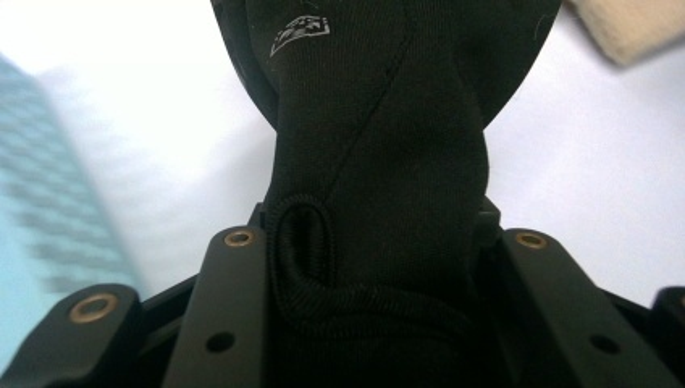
Find which of the surface at (462, 307) and the surface at (241, 138) lies farther from the camera.
A) the surface at (462, 307)
B) the surface at (241, 138)
=> B
Find which of the surface at (372, 21) and the surface at (595, 37) lies farther from the camera.
A) the surface at (372, 21)
B) the surface at (595, 37)
=> B
Find which of the surface at (462, 274) and the surface at (679, 241) lies farther from the camera.
A) the surface at (679, 241)
B) the surface at (462, 274)
=> A
